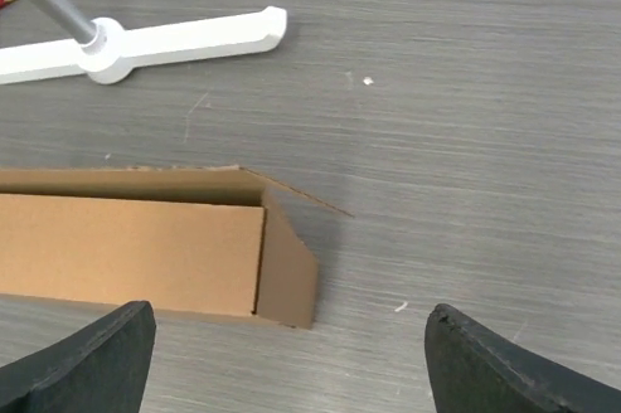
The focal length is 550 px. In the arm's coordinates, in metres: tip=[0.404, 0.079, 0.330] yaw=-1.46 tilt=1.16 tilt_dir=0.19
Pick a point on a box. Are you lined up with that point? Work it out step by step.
Box: pixel (174, 238)
Where the gripper would land if lowered vertically: (356, 374)
Gap right in the picture ~ -0.087 m
Gap up in the picture ~ 0.065 m
Picture right, in the arm's axes = (cos(yaw), sin(yaw)) = (cos(-1.46), sin(-1.46)) = (0.111, -0.994)
Picture up, in the arm's axes = (-sin(yaw), cos(yaw)) = (0.994, 0.111)
Move = gap right * picture right + gap up * picture up = -0.087 * (0.111, -0.994) + 0.065 * (0.994, 0.111) = (0.055, 0.094) m
Goal = tip + move = (0.404, 0.079) + (0.055, 0.094) = (0.459, 0.173) m
Length of the move = sqrt(0.055**2 + 0.094**2) = 0.109 m
Lined up (within 0.02 m)? 0.109 >= 0.02, so no
